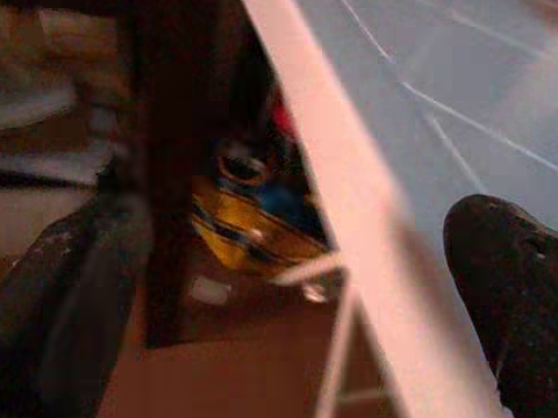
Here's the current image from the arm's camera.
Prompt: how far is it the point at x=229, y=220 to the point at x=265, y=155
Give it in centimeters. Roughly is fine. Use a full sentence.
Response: As the crow flies, the point at x=229, y=220 to the point at x=265, y=155 is 14 cm.

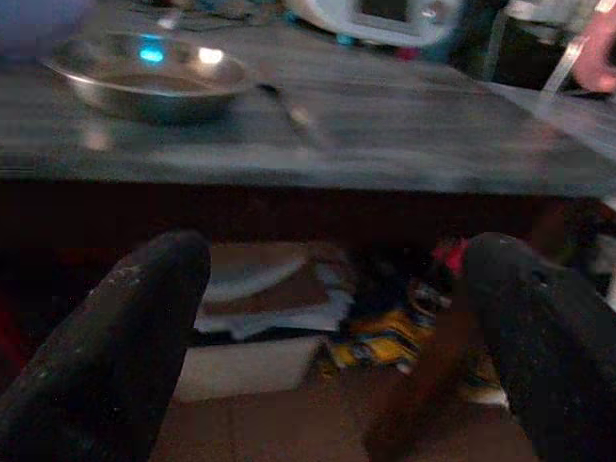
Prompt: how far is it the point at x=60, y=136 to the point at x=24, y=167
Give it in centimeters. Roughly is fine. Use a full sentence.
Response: As the crow flies, the point at x=60, y=136 to the point at x=24, y=167 is 3 cm.

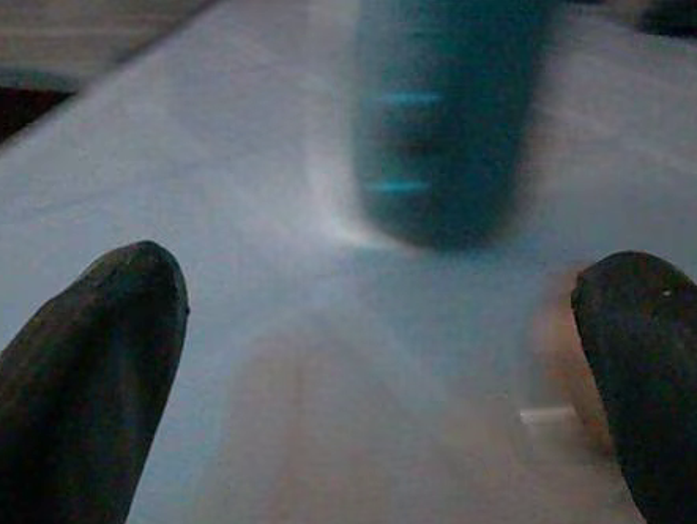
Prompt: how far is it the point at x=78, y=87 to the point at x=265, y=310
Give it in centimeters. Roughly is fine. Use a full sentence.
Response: As the crow flies, the point at x=78, y=87 to the point at x=265, y=310 is 27 cm.

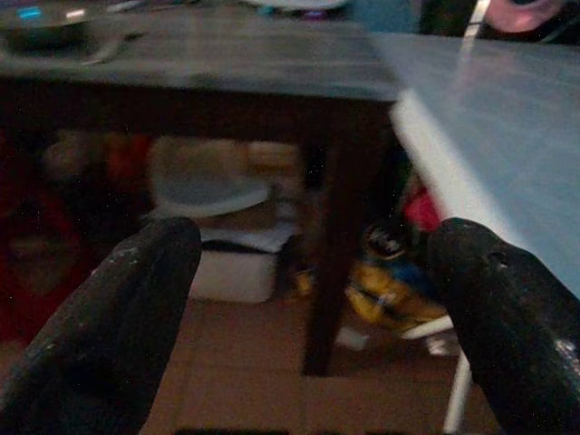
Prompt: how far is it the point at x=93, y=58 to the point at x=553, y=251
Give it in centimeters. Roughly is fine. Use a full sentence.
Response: As the crow flies, the point at x=93, y=58 to the point at x=553, y=251 is 49 cm.

